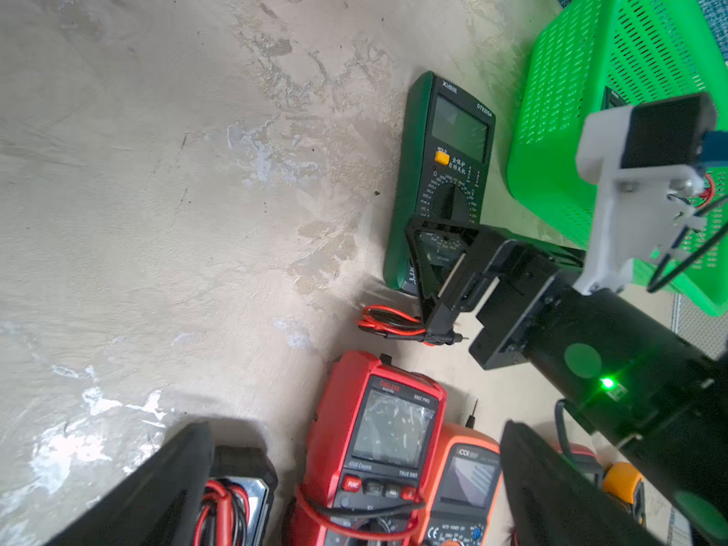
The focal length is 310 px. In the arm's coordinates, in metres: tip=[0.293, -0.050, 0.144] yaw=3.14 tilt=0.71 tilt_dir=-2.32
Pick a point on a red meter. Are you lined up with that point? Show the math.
Red meter: pixel (373, 433)
Spot straight below the gripper: (262, 351)
Offset right in the picture ≈ 0.057 m
Offset up in the picture ≈ -0.046 m
Picture right, in the arm's axes = (cos(yaw), sin(yaw)) = (cos(3.14), sin(3.14)) = (-1.000, 0.002)
Picture up, in the arm's axes = (-sin(yaw), cos(yaw)) = (-0.002, -1.000)
Move = offset right * picture right + offset up * picture up = 0.057 * (-1.000, 0.002) + (-0.046) * (-0.002, -1.000) = (-0.057, 0.046) m
Goal = tip + move = (0.293, -0.050) + (-0.057, 0.046) = (0.236, -0.004) m
Length of the move = sqrt((-0.057)^2 + 0.046^2) = 0.073 m
Lined up (within 0.02 m)? 0.073 >= 0.02, so no
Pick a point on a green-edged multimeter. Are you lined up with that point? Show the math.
Green-edged multimeter: pixel (449, 122)
Spot straight below the gripper: (262, 351)
Offset right in the picture ≈ 0.144 m
Offset up in the picture ≈ 0.166 m
Picture right, in the arm's axes = (cos(yaw), sin(yaw)) = (cos(3.14), sin(3.14)) = (-1.000, 0.002)
Picture up, in the arm's axes = (-sin(yaw), cos(yaw)) = (-0.002, -1.000)
Move = offset right * picture right + offset up * picture up = 0.144 * (-1.000, 0.002) + 0.166 * (-0.002, -1.000) = (-0.144, -0.166) m
Goal = tip + move = (0.293, -0.050) + (-0.144, -0.166) = (0.149, -0.216) m
Length of the move = sqrt((-0.144)^2 + (-0.166)^2) = 0.220 m
Lined up (within 0.02 m)? 0.220 >= 0.02, so no
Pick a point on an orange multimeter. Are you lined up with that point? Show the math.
Orange multimeter: pixel (458, 492)
Spot straight below the gripper: (262, 351)
Offset right in the picture ≈ 0.136 m
Offset up in the picture ≈ -0.108 m
Picture right, in the arm's axes = (cos(yaw), sin(yaw)) = (cos(3.14), sin(3.14)) = (-1.000, 0.002)
Picture up, in the arm's axes = (-sin(yaw), cos(yaw)) = (-0.002, -1.000)
Move = offset right * picture right + offset up * picture up = 0.136 * (-1.000, 0.002) + (-0.108) * (-0.002, -1.000) = (-0.136, 0.108) m
Goal = tip + move = (0.293, -0.050) + (-0.136, 0.108) = (0.157, 0.058) m
Length of the move = sqrt((-0.136)^2 + 0.108^2) = 0.174 m
Lined up (within 0.02 m)? 0.174 >= 0.02, so no
